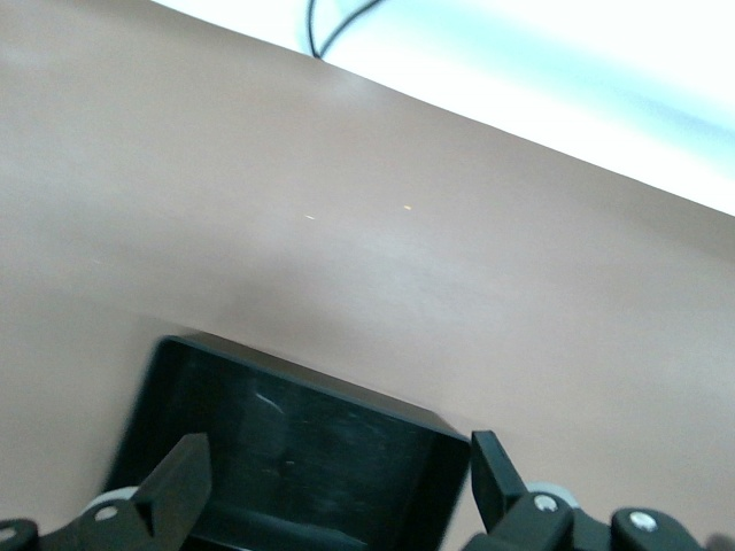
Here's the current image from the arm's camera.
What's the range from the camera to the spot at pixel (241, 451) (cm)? 46.5
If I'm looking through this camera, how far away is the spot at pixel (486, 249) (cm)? 50.9
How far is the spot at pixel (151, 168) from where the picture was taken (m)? 0.467
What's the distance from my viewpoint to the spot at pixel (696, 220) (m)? 0.534
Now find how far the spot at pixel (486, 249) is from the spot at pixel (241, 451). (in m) 0.346
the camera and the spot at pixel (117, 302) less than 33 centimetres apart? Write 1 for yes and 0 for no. 0
